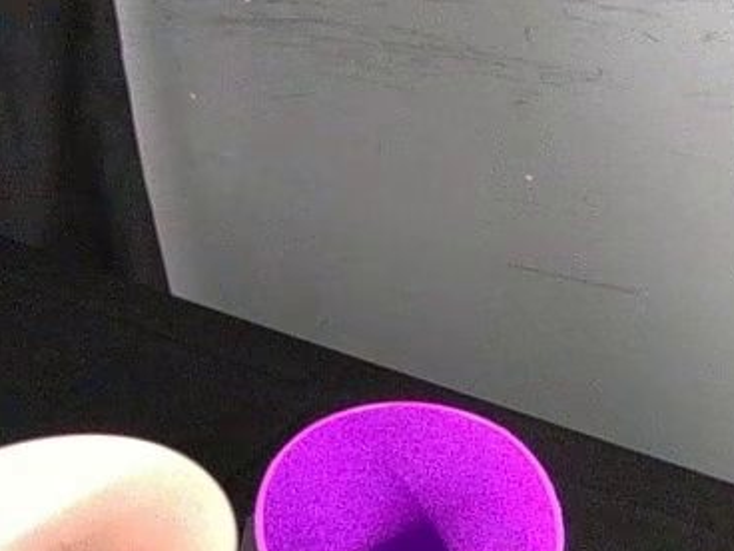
Q1. Between the cup near (409, 542) and point (90, 358), which is nearer the lens? Tell me briefly.
A1. It looks like the cup near (409, 542) is nearer.

Q2. Tell me how far into the scene point (168, 316) sits, measured from the camera. Tell me briefly.
A2. The depth is 55.3 centimeters.

Q3. distance from camera to point (334, 158)? Tell me briefly.
A3. Depth: 82.0 centimeters.

Q4. How far does point (665, 546) lie from the point of view of this shot? Tell me briefly.
A4. 37.1 centimeters, roughly.

Q5. Point (387, 294) and point (665, 546): distance? Tell me briefly.
A5. Roughly 50.6 centimeters in a straight line.

